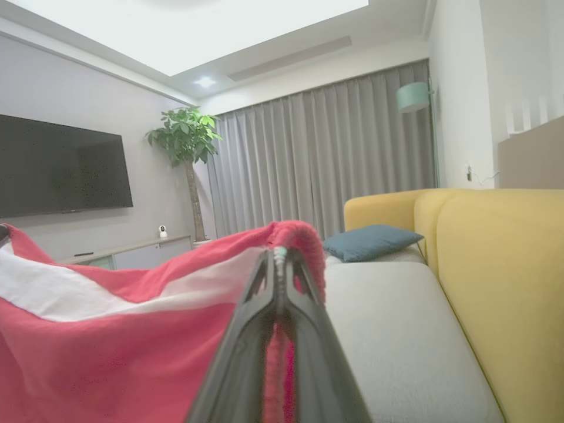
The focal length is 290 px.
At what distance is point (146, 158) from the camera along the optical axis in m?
3.240

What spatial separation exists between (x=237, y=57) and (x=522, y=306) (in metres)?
3.619

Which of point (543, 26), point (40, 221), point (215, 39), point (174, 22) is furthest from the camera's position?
point (215, 39)

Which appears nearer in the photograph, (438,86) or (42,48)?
(42,48)

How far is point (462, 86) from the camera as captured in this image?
1967mm

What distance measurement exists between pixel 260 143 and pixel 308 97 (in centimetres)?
84.5

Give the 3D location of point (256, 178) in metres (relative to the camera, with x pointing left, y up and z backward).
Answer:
(0.358, 0.450, -4.088)

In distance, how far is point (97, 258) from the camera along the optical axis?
2193 millimetres

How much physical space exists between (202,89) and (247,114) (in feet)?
2.294

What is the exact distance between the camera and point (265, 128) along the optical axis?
13.159 ft

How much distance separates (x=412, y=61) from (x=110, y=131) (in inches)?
129.57

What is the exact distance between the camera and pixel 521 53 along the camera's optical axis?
55.48 inches

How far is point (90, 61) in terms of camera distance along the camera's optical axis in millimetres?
2706

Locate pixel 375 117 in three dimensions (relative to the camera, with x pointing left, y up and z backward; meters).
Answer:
(-1.100, 1.111, -3.532)

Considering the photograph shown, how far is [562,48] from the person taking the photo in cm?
126.8

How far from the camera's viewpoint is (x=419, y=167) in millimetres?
3371

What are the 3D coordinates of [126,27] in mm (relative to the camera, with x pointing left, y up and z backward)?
(1319, 1557, -2502)

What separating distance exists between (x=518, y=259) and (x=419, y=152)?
10.505 ft

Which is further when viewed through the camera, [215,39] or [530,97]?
[215,39]

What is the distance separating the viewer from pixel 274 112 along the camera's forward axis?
3.955 meters

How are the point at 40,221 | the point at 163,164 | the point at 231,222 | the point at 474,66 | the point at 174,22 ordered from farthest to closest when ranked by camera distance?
the point at 231,222, the point at 163,164, the point at 174,22, the point at 40,221, the point at 474,66

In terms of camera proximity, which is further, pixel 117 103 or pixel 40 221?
pixel 117 103

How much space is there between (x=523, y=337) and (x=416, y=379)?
209 mm
